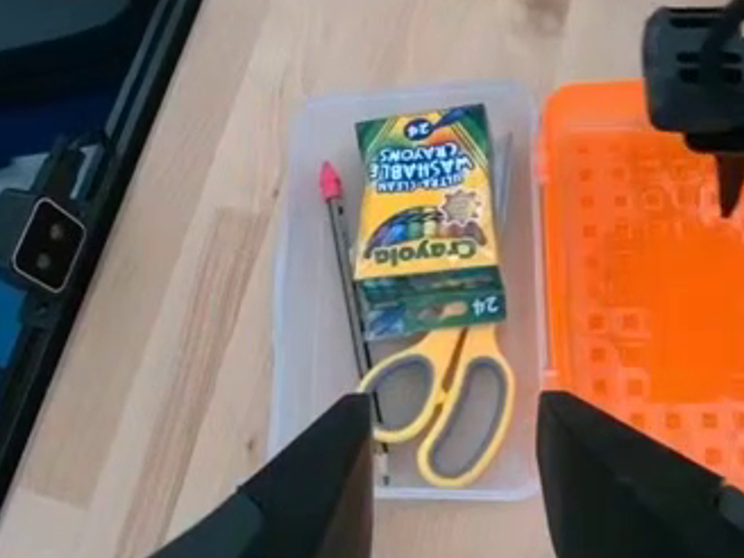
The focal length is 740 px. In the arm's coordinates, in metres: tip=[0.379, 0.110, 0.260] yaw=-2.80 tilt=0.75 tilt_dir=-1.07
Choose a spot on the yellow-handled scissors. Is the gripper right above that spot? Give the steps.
Yellow-handled scissors: at (438, 404)
Where the gripper would land: (493, 547)
Gap right in the picture ≈ -0.023 m
Gap up in the picture ≈ 0.068 m
Picture right, in the arm's axes = (cos(yaw), sin(yaw)) = (cos(-2.80), sin(-2.80)) = (-0.942, -0.335)
Picture up, in the arm's axes = (-sin(yaw), cos(yaw)) = (0.335, -0.942)
Move = gap right × picture right + gap up × picture up = -0.023 × (-0.942, -0.335) + 0.068 × (0.335, -0.942) = (0.044, -0.056) m
Target = tip + move = (0.379, 0.110) + (0.044, -0.056) = (0.423, 0.054) m
Length of the move = √(0.044² + (-0.056)²) = 0.071 m
Lined up (within 0.02 m)? 0.071 ≥ 0.02, so no
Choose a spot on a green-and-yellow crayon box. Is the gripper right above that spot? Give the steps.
Green-and-yellow crayon box: at (434, 218)
Where the gripper would land: (493, 547)
Gap right in the picture ≈ -0.020 m
Gap up in the picture ≈ 0.153 m
Picture right, in the arm's axes = (cos(yaw), sin(yaw)) = (cos(-2.80), sin(-2.80)) = (-0.942, -0.335)
Picture up, in the arm's axes = (-sin(yaw), cos(yaw)) = (0.335, -0.942)
Move = gap right × picture right + gap up × picture up = -0.020 × (-0.942, -0.335) + 0.153 × (0.335, -0.942) = (0.070, -0.137) m
Target = tip + move = (0.379, 0.110) + (0.070, -0.137) = (0.449, -0.027) m
Length of the move = √(0.070² + (-0.137)²) = 0.154 m
Lined up (within 0.02 m)? 0.154 ≥ 0.02, so no
